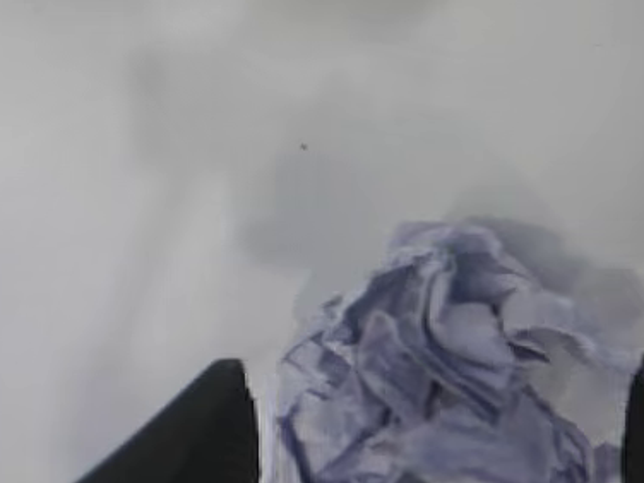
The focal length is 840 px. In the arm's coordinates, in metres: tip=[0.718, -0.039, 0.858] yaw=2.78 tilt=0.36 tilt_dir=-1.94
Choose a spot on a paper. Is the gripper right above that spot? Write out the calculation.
Paper: pixel (441, 410)
Where the gripper would land: (432, 341)
Gap right in the image ≈ 0.002 m
Gap up in the image ≈ -0.010 m
Image right, in the arm's axes = (cos(yaw), sin(yaw)) = (cos(2.78), sin(2.78)) = (-0.935, 0.354)
Image up, in the arm's axes = (-sin(yaw), cos(yaw)) = (-0.354, -0.935)
Move = gap right * image right + gap up * image up = 0.002 * (-0.935, 0.354) + (-0.010) * (-0.354, -0.935) = (0.002, 0.010) m
Target = tip + move = (0.718, -0.039) + (0.002, 0.010) = (0.720, -0.029) m
Length of the move = sqrt(0.002^2 + 0.010^2) = 0.010 m
Lined up (within 0.02 m)? 0.010 < 0.02, so yes
